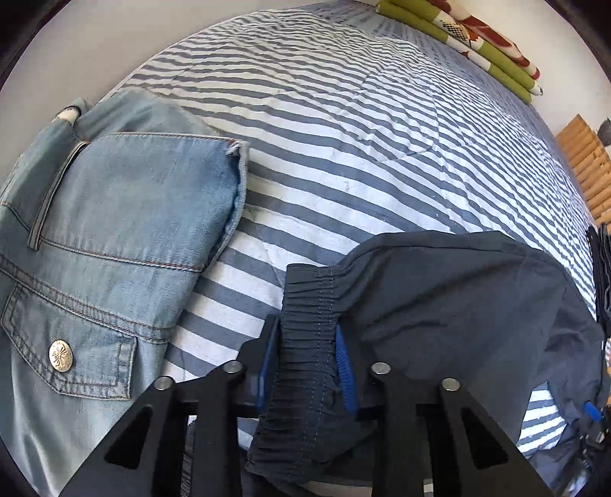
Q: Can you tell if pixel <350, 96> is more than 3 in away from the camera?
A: Yes.
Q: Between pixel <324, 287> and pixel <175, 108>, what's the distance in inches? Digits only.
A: 6.1
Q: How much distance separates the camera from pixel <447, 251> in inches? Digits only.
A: 5.0
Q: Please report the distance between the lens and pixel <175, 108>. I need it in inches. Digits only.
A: 4.7
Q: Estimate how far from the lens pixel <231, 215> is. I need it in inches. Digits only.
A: 4.5
